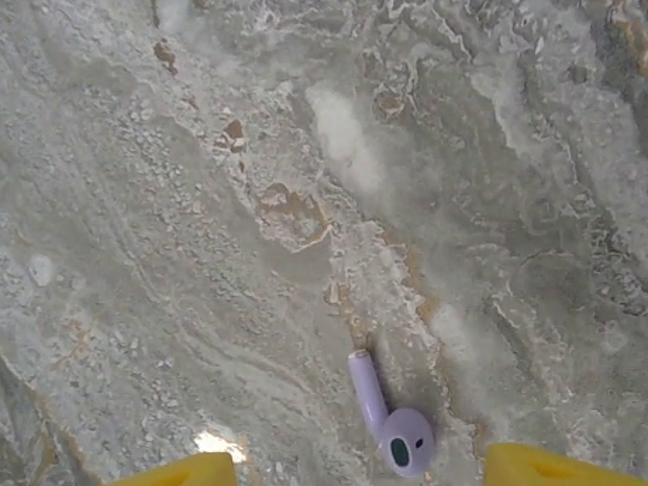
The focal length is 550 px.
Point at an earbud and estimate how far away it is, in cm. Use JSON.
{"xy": [402, 431], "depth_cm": 12.8}
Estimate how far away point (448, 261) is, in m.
0.14
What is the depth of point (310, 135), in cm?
14.8
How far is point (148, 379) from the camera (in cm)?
16.9
